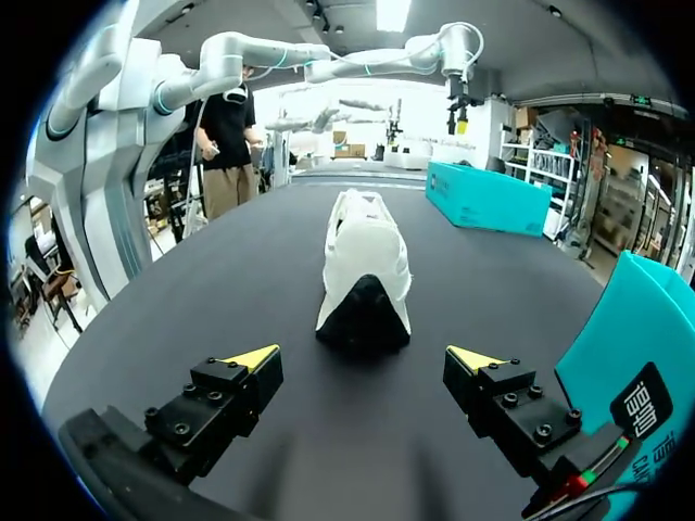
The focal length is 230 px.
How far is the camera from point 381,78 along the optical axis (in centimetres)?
345.2

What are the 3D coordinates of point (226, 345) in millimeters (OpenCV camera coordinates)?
(-140, 80, 191)

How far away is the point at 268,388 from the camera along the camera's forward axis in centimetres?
9.2

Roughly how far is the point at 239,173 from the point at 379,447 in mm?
1547

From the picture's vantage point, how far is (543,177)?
2.75 m

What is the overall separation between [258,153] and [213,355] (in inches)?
99.33

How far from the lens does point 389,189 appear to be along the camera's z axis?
0.91 m

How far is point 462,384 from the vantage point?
0.07 m

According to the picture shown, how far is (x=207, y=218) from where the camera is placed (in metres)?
1.18

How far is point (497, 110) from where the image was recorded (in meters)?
3.44

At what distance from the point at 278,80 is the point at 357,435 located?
5.66 m

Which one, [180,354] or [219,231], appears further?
[219,231]

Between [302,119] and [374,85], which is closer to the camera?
[302,119]

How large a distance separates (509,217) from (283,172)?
7.125ft

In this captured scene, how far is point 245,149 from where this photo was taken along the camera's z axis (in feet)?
3.87

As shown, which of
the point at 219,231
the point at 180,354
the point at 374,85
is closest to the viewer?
the point at 180,354

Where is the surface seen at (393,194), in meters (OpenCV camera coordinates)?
(0.108, -0.269, 0.816)

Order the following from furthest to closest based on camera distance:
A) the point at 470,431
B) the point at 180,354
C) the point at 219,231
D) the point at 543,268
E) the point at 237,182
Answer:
the point at 237,182, the point at 219,231, the point at 543,268, the point at 180,354, the point at 470,431

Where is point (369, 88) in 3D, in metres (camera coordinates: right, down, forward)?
(0.105, -3.609, 3.583)

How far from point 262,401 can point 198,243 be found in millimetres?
470

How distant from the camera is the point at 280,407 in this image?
5.69 inches

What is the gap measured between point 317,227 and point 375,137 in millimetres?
4309

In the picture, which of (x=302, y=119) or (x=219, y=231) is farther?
(x=302, y=119)
